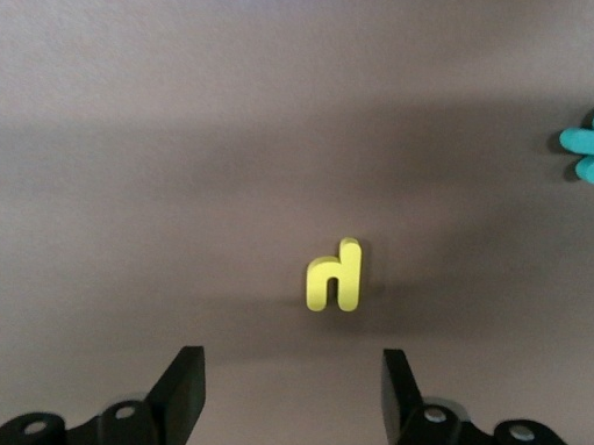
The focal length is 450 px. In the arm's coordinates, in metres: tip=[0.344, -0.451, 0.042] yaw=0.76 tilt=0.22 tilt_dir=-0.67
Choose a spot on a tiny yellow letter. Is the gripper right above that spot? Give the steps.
Tiny yellow letter: at (336, 275)
Where the gripper would land: (295, 310)
Offset right in the image ≈ 0.019 m
Offset up in the image ≈ 0.022 m
Image right, in the arm's axes = (cos(yaw), sin(yaw)) = (cos(0.76), sin(0.76)) = (0.725, 0.689)
Image up, in the arm's axes = (-sin(yaw), cos(yaw)) = (-0.689, 0.725)
Move = offset right × image right + offset up × image up = 0.019 × (0.725, 0.689) + 0.022 × (-0.689, 0.725) = (-0.001, 0.029) m
New position = tip + move = (0.344, -0.451) + (-0.001, 0.029) = (0.343, -0.422) m
Length of the move = √((-0.001)² + 0.029²) = 0.029 m
Lined up (within 0.02 m)? 0.029 ≥ 0.02, so no
